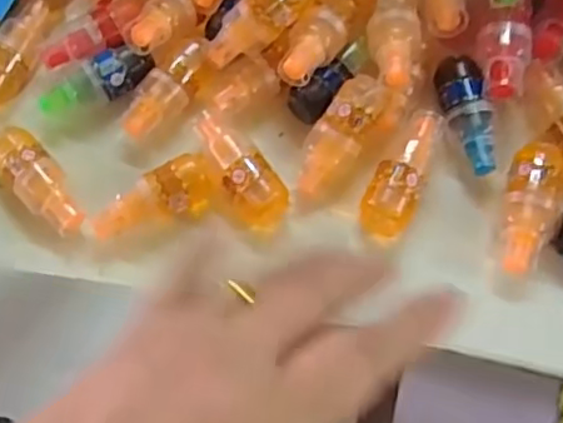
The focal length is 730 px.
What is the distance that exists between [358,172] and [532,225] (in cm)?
10.4

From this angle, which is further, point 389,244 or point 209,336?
point 389,244

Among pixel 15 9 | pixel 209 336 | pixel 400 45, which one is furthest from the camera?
pixel 15 9

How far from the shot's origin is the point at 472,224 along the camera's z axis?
443 millimetres

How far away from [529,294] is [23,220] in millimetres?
304

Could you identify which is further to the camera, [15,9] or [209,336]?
[15,9]

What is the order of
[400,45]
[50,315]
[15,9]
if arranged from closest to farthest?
1. [50,315]
2. [400,45]
3. [15,9]

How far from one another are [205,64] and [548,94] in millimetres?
215

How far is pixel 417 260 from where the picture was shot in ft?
1.429

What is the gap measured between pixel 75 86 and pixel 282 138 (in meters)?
0.135

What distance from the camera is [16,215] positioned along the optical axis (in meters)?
0.447

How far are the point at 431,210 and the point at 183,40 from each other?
0.624ft

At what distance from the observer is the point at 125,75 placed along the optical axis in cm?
45.7

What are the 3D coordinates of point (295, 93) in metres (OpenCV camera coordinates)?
(0.009, -0.074, 0.456)

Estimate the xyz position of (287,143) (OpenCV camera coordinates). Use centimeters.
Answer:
(0.4, -4.4, 46.8)

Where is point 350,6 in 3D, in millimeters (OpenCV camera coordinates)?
(43, -126, 448)

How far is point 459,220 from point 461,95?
0.252ft

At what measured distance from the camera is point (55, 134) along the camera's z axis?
474 millimetres

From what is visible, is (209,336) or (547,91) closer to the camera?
(209,336)

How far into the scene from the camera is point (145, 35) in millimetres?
448

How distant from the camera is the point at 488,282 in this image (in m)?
0.432

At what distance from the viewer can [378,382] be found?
8.82 inches

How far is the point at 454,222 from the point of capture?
0.444m
